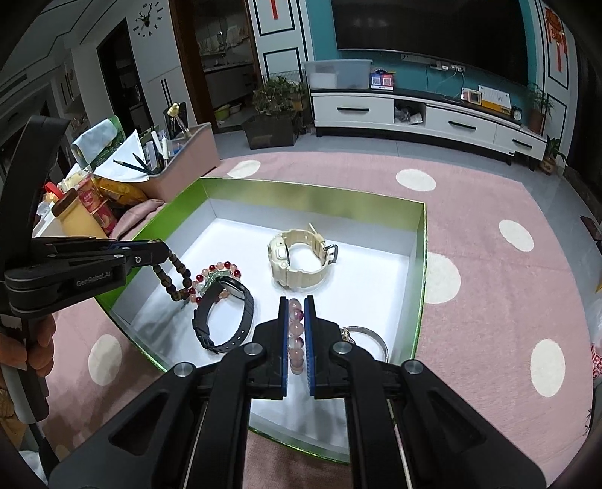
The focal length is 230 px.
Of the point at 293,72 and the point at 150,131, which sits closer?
the point at 150,131

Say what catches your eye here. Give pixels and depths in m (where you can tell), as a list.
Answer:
- brown wooden bead bracelet (175, 278)
- metal bangle (372, 334)
- black watch (225, 316): 0.214 m
- red-and-pink bead bracelet (214, 271)
- cream watch (301, 254): 0.259 m
- pale pink bead bracelet (295, 338)

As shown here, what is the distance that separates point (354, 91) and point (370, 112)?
0.194 metres

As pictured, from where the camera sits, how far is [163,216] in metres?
0.243

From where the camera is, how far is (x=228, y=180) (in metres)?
0.265

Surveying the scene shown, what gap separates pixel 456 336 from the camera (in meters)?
0.163

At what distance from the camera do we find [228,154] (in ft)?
5.671

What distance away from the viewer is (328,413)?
0.139 meters

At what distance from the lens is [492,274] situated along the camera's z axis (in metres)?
0.196

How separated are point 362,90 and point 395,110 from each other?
0.916 feet

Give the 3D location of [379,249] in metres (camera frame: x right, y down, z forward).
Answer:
(0.089, 0.006, 0.243)

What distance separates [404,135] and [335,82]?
64.3 cm

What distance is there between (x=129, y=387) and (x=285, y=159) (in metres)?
0.449

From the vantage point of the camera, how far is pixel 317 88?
141.2cm

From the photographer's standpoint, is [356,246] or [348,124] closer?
[356,246]

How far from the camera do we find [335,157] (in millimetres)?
414

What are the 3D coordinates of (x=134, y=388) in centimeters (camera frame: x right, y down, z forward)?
(-16.7, 14.8, 15.6)
